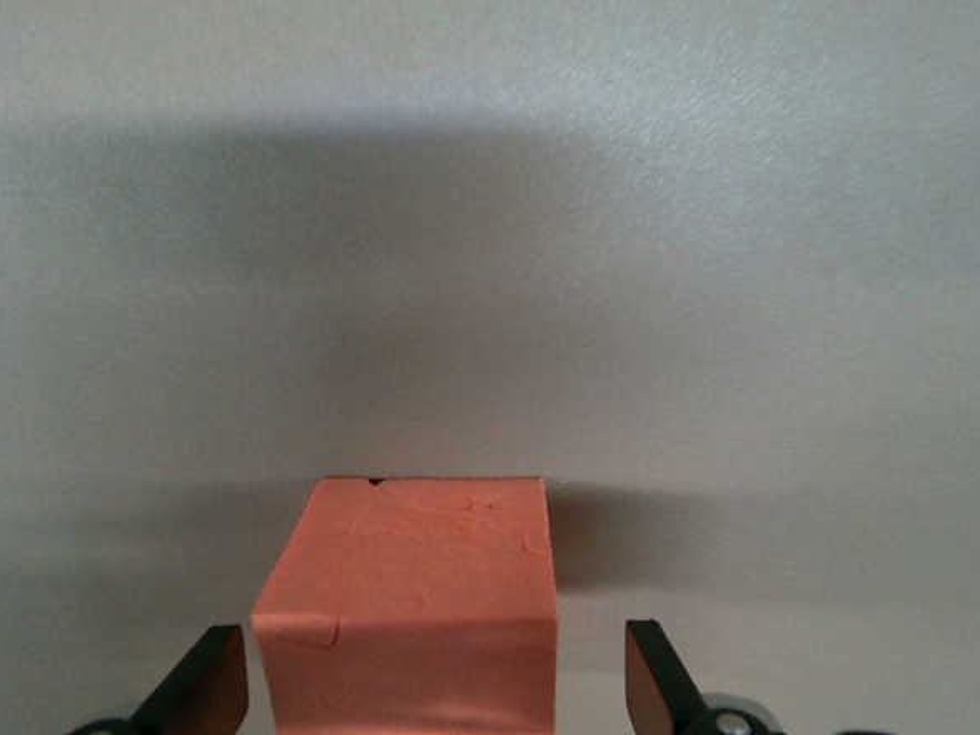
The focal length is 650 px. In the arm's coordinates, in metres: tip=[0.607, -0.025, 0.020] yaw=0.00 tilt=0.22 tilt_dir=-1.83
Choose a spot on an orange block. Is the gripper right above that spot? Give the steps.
Orange block: pixel (406, 610)
Spot straight below the gripper: (437, 638)
Offset right in the image ≈ -0.002 m
Offset up in the image ≈ 0.029 m
Image right, in the arm's axes = (cos(yaw), sin(yaw)) = (cos(0.00), sin(0.00)) = (1.000, 0.000)
Image up, in the arm's axes = (-sin(yaw), cos(yaw)) = (0.000, 1.000)
Move = offset right × image right + offset up × image up = -0.002 × (1.000, 0.000) + 0.029 × (0.000, 1.000) = (-0.002, 0.029) m
New position = tip + move = (0.607, -0.025) + (-0.002, 0.029) = (0.605, 0.004) m
Distance to move = √((-0.002)² + 0.029²) = 0.029 m
Lined up (within 0.02 m)? 0.029 ≥ 0.02, so no
